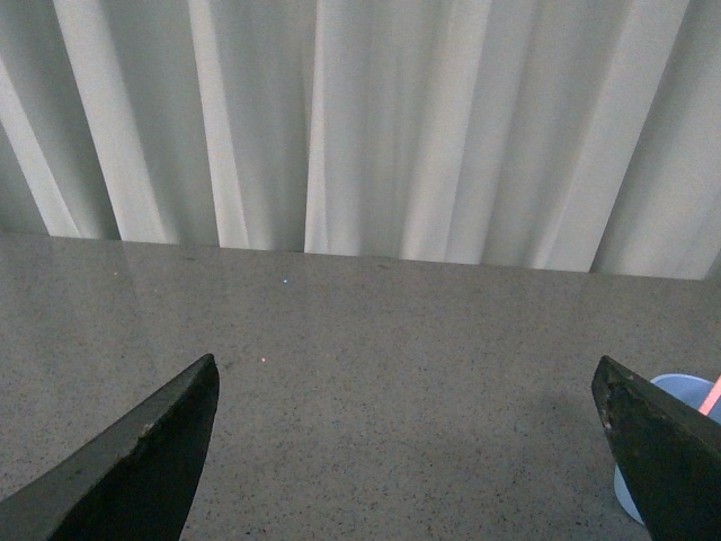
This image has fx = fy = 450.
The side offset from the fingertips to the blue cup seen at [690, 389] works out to 0.24 m right.
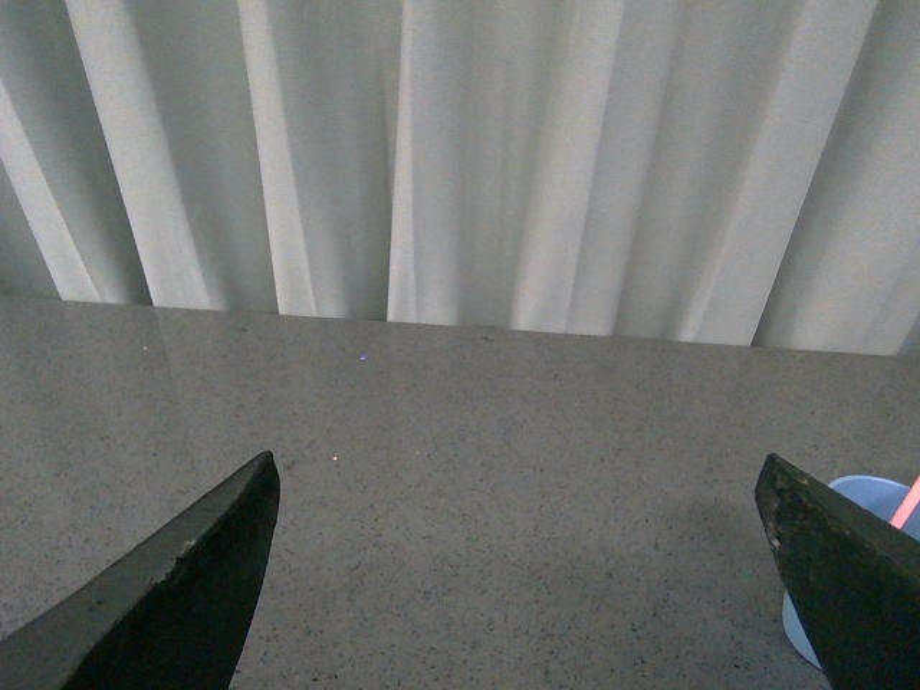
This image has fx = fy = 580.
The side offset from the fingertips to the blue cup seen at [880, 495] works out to 0.24 m right.
